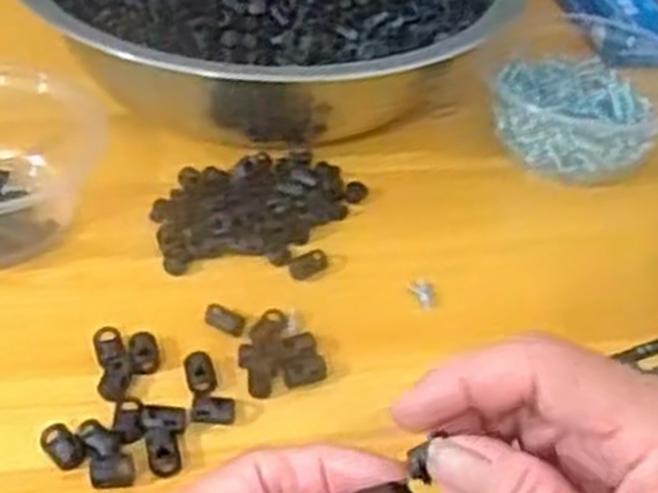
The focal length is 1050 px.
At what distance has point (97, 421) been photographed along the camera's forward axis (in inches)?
18.30

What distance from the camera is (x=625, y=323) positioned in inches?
21.85

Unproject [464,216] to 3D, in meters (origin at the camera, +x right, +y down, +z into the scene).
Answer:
(0.077, -0.018, 0.612)

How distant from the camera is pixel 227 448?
18.56 inches

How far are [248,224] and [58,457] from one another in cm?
18.0

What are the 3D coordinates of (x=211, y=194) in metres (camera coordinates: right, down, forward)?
(-0.068, -0.029, 0.593)

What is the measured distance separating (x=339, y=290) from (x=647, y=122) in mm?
244

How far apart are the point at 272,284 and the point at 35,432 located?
15.0cm

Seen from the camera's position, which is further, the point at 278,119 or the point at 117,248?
the point at 278,119

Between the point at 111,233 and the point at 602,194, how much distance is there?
28.6cm

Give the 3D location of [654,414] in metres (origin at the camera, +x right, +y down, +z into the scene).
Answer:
(0.075, 0.039, 0.254)

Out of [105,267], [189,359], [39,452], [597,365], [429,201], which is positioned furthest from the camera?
[429,201]

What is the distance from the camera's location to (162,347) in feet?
1.67

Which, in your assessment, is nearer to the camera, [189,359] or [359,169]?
[189,359]

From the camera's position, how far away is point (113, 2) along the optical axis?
0.70 metres

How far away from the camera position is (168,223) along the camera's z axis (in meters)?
0.58

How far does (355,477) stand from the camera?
295 mm

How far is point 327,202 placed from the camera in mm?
606

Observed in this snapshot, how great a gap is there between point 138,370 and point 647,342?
0.25m

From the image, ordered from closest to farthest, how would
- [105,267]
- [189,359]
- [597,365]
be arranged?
[597,365], [189,359], [105,267]

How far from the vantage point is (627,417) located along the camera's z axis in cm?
25.6

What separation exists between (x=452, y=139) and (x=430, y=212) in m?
0.07

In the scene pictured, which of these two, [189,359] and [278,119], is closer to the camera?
[189,359]
